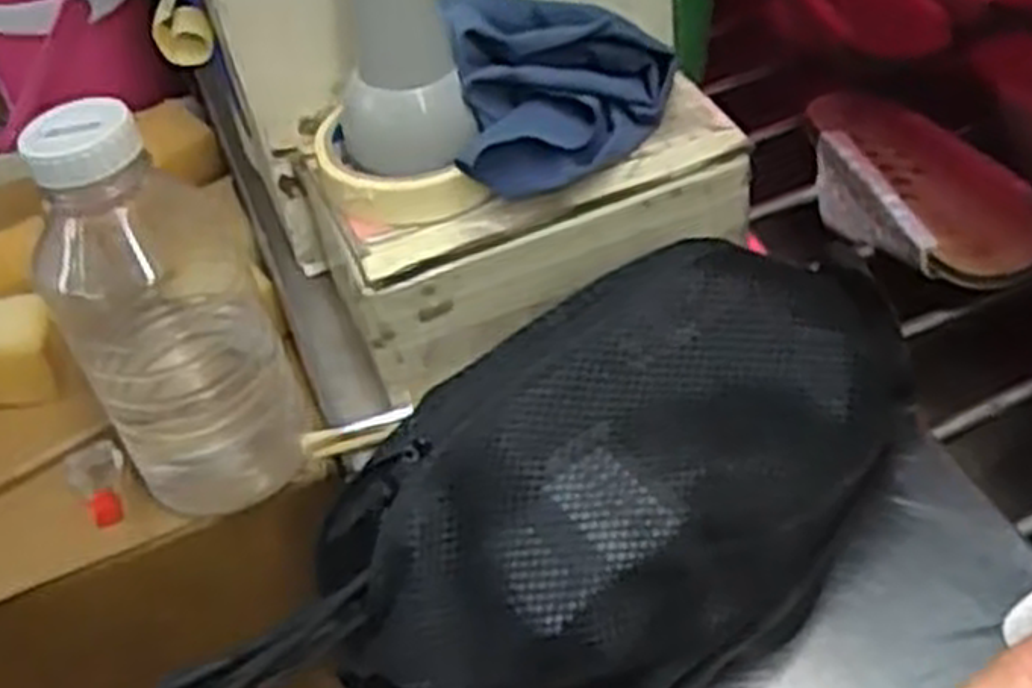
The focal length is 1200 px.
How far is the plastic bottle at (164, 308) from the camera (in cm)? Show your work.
Edges: (61, 106), (266, 500)
Actual size ≈ 21.8 cm
Size in the image = √((266 - 61)² + (500 - 106)²) = 444 px
Depth = focal length · actual size / size in the image = 1200 · 21.8 / 444 = 58.9 cm
